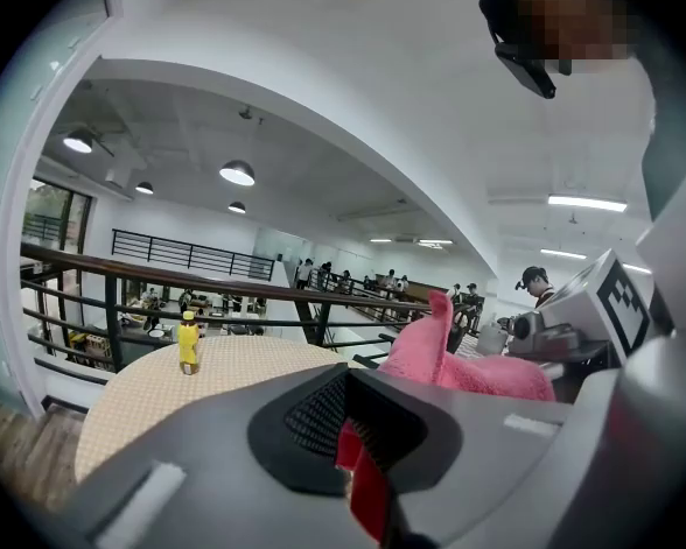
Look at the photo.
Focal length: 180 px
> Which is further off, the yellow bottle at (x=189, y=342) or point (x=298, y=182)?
point (x=298, y=182)
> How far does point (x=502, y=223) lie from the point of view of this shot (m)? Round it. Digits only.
4.4
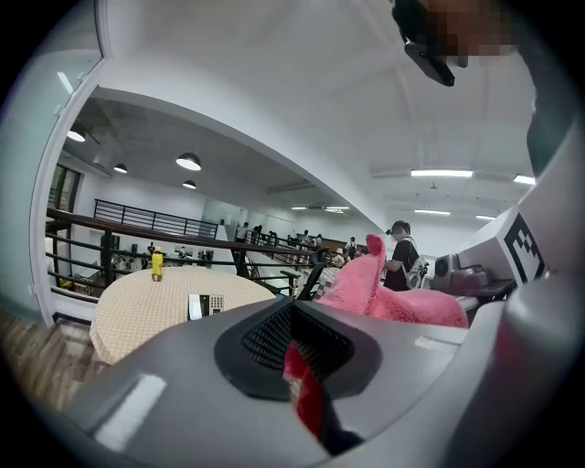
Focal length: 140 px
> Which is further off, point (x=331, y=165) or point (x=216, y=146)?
point (x=216, y=146)
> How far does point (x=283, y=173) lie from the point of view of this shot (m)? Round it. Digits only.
6.2
